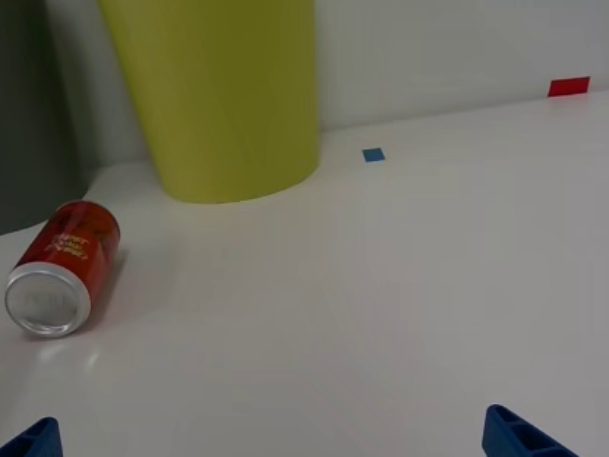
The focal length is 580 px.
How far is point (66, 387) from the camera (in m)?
0.31
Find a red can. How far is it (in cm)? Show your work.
Position in the image: (62, 276)
Opposite edges: (27, 249), (102, 286)
Apparent size = √((102 - 27)² + (286 - 249)²) = 84 px
Real size ≈ 5.0 cm
Depth = focal length × real size / apparent size = 580 × 5.0 / 84 = 34.5 cm
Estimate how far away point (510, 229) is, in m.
0.39
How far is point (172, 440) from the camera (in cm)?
26.5
